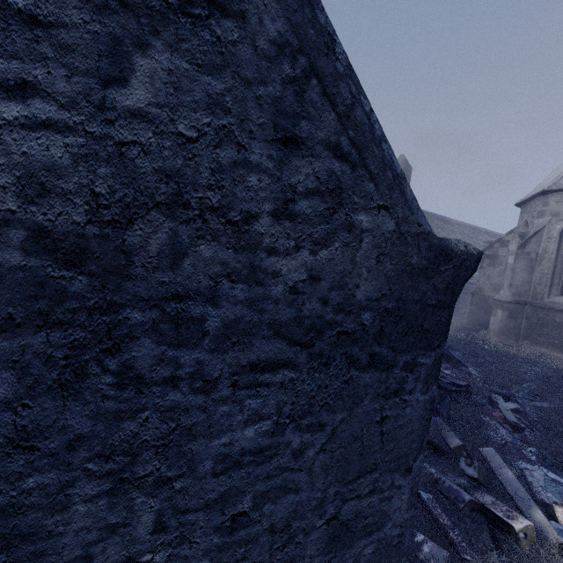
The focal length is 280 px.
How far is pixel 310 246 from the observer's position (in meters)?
1.38

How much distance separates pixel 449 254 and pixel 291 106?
52.7 inches

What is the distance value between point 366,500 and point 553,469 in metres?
5.50

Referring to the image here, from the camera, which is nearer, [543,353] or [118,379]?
[118,379]

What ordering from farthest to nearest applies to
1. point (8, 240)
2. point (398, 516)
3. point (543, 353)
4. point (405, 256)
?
point (543, 353) > point (398, 516) > point (405, 256) > point (8, 240)

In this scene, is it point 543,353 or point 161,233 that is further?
point 543,353

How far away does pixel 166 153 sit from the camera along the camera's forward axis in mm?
1072

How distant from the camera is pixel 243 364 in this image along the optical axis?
4.38ft

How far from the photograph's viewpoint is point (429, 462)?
398cm

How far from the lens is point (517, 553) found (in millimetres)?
3016

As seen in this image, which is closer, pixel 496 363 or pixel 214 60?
pixel 214 60

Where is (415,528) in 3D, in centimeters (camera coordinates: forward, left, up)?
(310, -148, -272)

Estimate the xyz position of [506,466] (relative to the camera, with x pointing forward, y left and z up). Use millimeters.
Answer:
(4027, -3216, -2649)

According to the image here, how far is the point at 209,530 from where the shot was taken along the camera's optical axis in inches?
54.7

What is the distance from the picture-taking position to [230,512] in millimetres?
1423

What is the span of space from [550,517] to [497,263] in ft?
51.4

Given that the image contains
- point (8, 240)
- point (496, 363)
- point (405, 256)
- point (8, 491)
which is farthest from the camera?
point (496, 363)

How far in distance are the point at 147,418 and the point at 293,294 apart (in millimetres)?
835

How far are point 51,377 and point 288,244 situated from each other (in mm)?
1068

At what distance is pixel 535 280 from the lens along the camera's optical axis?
42.7 ft

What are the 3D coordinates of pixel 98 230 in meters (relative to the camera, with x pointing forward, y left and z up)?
(1.02, 0.67, 0.18)

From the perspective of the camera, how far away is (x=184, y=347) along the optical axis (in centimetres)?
121

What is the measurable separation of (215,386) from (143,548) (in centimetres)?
78
